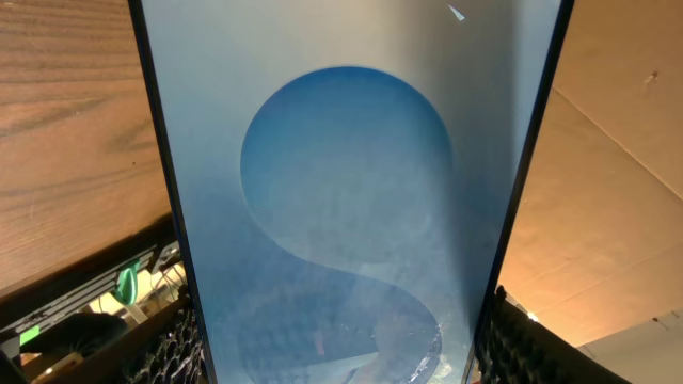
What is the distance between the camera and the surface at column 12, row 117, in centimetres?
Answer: Roughly 16.9 cm from the viewpoint.
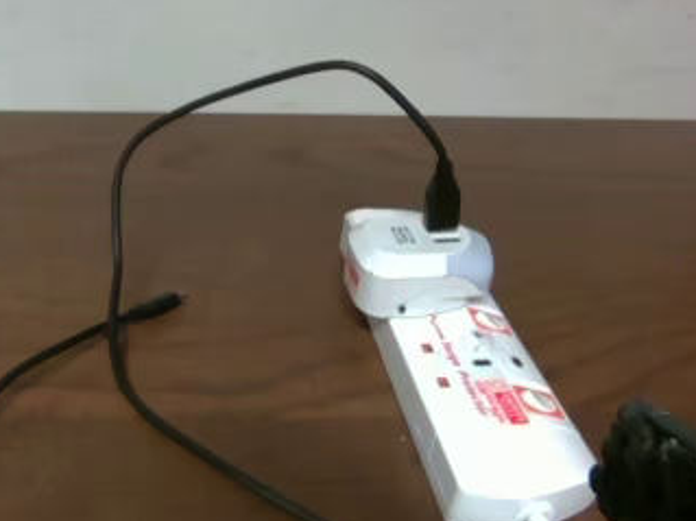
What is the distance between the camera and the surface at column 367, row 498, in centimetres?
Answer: Roughly 29.7 cm from the viewpoint.
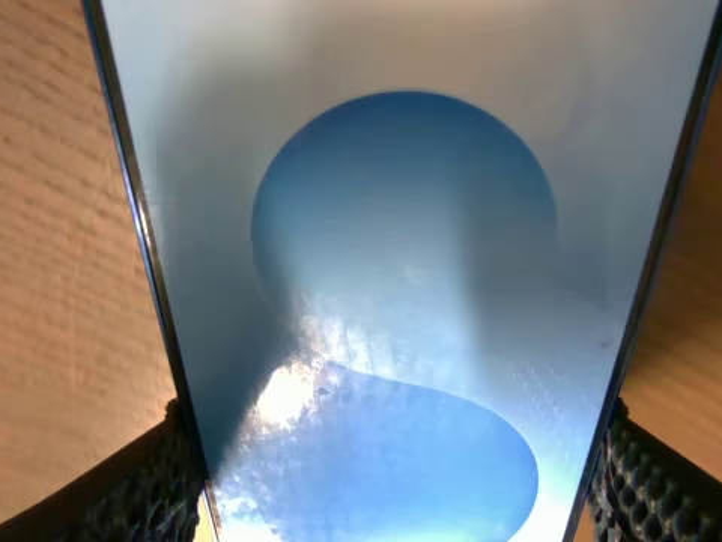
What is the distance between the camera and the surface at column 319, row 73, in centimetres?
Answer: Roughly 6.5 cm from the viewpoint.
